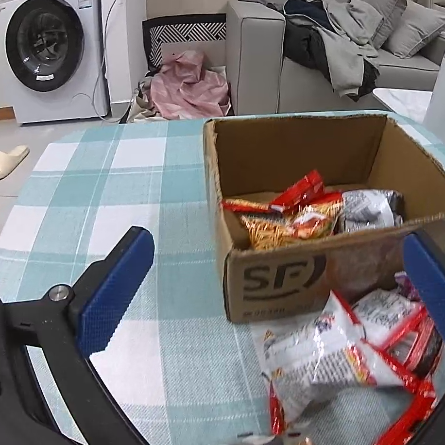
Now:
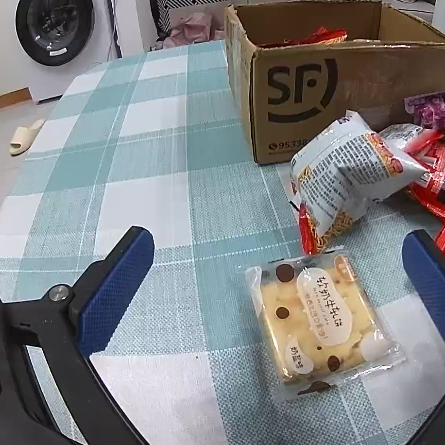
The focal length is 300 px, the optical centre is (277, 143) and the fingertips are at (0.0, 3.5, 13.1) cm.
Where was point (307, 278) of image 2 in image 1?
out of view
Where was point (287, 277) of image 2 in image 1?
out of view
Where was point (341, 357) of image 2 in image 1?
out of view
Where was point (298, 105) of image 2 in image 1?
[277, 290]
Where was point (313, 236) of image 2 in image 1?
[281, 416]
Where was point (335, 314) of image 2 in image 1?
out of view
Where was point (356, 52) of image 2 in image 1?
[350, 244]
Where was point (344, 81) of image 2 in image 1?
[332, 267]
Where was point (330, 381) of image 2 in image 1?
out of view
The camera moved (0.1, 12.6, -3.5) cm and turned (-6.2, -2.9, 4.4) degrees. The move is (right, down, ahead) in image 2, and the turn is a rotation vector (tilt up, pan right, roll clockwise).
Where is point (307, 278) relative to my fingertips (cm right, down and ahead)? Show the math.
Same point in image 1: out of view, so can't triangulate
Estimated depth ~ 18.3 cm
Right of the camera ~ 2.0 cm
Down from the camera ~ 8.9 cm
From the fingertips = (right, down, depth) - fingertips = (2.0, 8.9, 18.3) - (0.0, 3.5, 13.1) = (2.0, 5.4, 5.2) cm
If I closed now, would that point be between the fingertips? no
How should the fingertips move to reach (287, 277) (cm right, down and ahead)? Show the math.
Same point in image 1: out of view, so can't triangulate
Estimated depth ~ 18.4 cm
Right of the camera ~ 0.6 cm
Down from the camera ~ 8.8 cm
From the fingertips = (right, down, depth) - fingertips = (0.6, 8.8, 18.4) - (0.0, 3.5, 13.1) = (0.6, 5.3, 5.3) cm
If I closed now, would that point be between the fingertips? no
